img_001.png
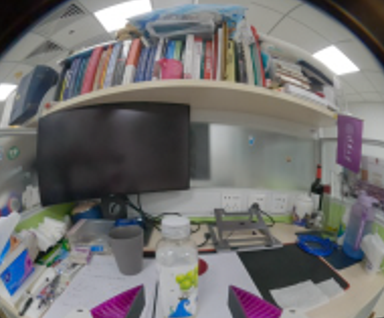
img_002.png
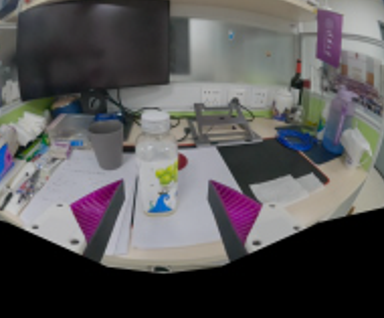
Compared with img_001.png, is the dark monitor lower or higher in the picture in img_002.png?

higher

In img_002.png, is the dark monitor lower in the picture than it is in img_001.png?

no

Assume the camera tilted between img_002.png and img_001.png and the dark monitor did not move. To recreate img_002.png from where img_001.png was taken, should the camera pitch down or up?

down

